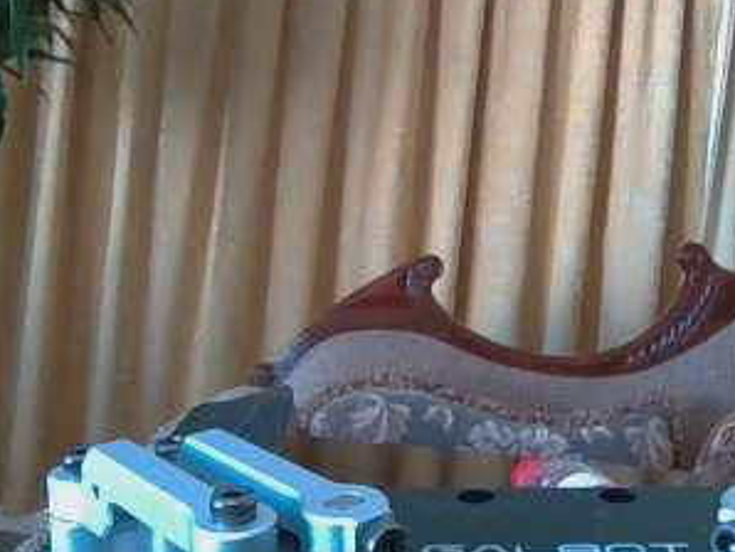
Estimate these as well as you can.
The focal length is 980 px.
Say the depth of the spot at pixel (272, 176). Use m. 2.63 m or so.
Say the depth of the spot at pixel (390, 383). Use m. 1.86 m or so.
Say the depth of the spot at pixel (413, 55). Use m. 2.55 m or so.
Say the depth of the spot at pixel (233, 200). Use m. 2.65 m or so.
